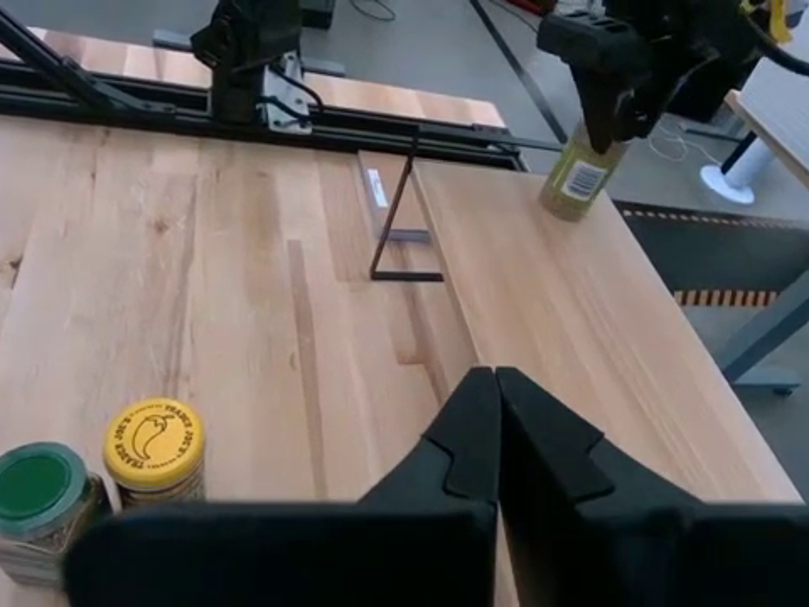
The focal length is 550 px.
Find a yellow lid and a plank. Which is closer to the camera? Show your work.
Yellow lid: pixel (154, 440), depth ≈ 29.4 cm
Plank: pixel (570, 312), depth ≈ 40.2 cm
Compare the depths: 29.4 < 40.2
Closer to the camera: yellow lid
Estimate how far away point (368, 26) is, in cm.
285.1
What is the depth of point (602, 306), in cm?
41.8
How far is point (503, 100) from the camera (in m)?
2.775
